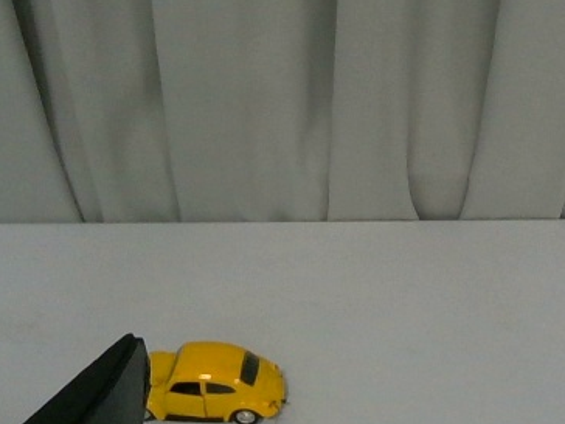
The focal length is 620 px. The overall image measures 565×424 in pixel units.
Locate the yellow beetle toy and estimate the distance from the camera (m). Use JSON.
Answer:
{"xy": [216, 382], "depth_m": 0.388}

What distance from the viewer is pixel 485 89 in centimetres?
50.7

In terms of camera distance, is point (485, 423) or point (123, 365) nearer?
point (123, 365)

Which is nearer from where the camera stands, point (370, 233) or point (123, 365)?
point (123, 365)

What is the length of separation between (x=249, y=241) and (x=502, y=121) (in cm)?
25.0

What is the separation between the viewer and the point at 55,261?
0.571 metres

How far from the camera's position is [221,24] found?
474 mm

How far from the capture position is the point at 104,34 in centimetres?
50.5

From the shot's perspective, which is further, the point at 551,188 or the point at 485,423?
the point at 551,188

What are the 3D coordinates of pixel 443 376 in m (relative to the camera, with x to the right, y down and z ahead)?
(0.113, 0.116, 0.430)

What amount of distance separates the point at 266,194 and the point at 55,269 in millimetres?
199

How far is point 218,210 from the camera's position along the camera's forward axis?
1.967ft

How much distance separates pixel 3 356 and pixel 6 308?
57 mm

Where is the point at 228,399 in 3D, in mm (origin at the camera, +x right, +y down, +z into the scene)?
(-33, 117, 391)

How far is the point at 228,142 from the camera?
1.783ft

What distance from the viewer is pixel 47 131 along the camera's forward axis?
1.856 feet

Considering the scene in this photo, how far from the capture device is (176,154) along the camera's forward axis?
21.90 inches

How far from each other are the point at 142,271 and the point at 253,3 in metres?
0.248
